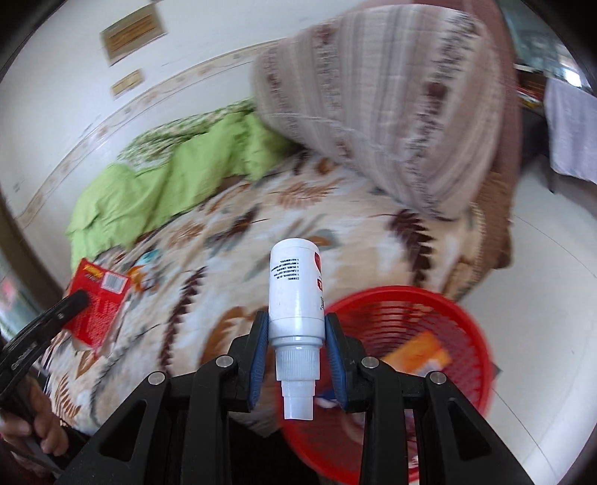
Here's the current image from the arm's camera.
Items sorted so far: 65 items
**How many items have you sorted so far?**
65 items

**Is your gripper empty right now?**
No, it isn't.

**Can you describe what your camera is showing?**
A white bottle is held between black gripper fingers above a red basket, beside a bed or couch with a leaf-patterned cover, a striped cushion and a green cloth.

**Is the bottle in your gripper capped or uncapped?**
Capped

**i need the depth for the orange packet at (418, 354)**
Roughly 203 mm

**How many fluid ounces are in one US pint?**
16 fluid ounces

